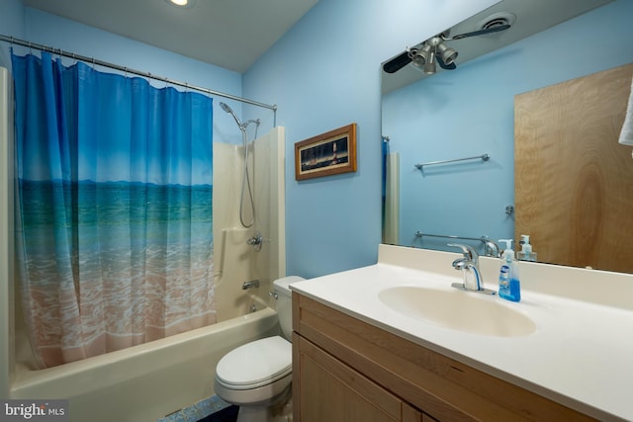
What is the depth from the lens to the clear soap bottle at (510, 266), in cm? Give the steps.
Edges: (509, 239), (509, 301)
Real span parallel to the image plane ≈ 20.0 cm
Apparent span = 301 - 239 = 62 px
Focal length ≈ 250 px
Distance from the camera = focal length × real span / apparent span = 250 × 20.0 / 62 = 80.6 cm
